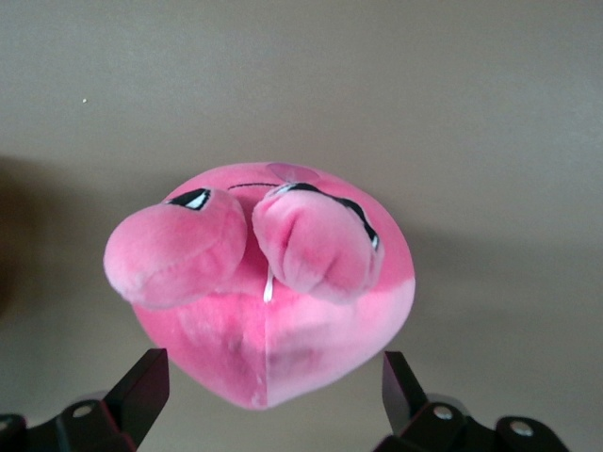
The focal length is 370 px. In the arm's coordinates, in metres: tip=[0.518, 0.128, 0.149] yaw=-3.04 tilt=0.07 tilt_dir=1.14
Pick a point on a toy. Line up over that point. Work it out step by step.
Toy: at (284, 303)
Going straight down, the gripper lands at: (281, 350)
Error right in the picture ≈ 0.002 m
Error up in the picture ≈ 0.025 m
Picture right, in the arm's axes = (cos(yaw), sin(yaw)) = (cos(-3.04), sin(-3.04)) = (-0.995, -0.101)
Picture up, in the arm's axes = (-sin(yaw), cos(yaw)) = (0.101, -0.995)
Move = error right × picture right + error up × picture up = 0.002 × (-0.995, -0.101) + 0.025 × (0.101, -0.995) = (0.001, -0.025) m
Target = tip + move = (0.518, 0.128) + (0.001, -0.025) = (0.519, 0.103) m
Length of the move = √(0.001² + (-0.025)²) = 0.025 m
Lined up before the move (within 0.02 m)? 0.025 ≥ 0.02, so no
